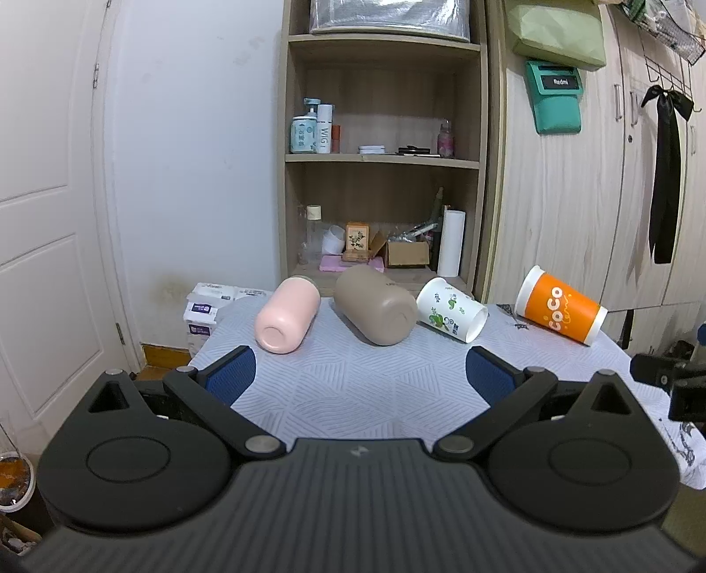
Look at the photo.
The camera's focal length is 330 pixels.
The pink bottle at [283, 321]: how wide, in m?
0.058 m
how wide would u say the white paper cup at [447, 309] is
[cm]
6.0 cm
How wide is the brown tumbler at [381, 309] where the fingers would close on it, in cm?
7.1 cm
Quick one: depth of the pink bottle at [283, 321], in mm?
361 mm
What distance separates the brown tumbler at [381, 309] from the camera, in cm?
37.9 cm
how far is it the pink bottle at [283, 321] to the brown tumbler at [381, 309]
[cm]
11.3 cm
